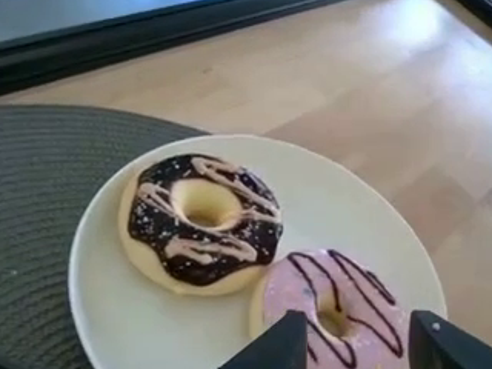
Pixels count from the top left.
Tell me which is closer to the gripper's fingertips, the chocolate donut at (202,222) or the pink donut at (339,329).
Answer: pink donut
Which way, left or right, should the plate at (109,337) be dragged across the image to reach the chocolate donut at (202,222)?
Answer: right
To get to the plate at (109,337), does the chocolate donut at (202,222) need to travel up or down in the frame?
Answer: down
